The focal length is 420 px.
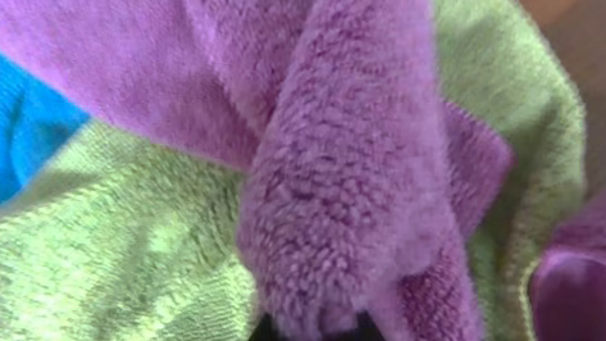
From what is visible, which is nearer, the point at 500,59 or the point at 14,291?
the point at 14,291

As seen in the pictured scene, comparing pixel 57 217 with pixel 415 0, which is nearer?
pixel 415 0

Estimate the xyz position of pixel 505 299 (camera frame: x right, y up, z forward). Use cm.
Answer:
(6.5, -4.1, 13.2)

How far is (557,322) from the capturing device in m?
0.134

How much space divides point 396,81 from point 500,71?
0.263 ft

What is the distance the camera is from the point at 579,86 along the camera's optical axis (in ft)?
0.525

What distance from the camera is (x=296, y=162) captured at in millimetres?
81

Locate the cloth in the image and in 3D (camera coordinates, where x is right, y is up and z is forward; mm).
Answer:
(327,158), at (5, 2, 80)

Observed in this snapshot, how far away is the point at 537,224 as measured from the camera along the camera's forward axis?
12.9 cm

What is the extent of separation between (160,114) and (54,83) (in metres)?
0.030

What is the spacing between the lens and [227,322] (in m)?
0.150

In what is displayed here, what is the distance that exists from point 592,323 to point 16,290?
6.75 inches

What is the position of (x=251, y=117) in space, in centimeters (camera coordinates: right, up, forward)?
(-1.3, 1.3, 10.3)

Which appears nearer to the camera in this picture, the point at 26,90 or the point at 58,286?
the point at 58,286

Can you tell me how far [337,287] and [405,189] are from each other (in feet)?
0.080

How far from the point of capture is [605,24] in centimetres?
16.2

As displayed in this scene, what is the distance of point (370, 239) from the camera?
7.8 centimetres

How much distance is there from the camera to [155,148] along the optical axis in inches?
4.78
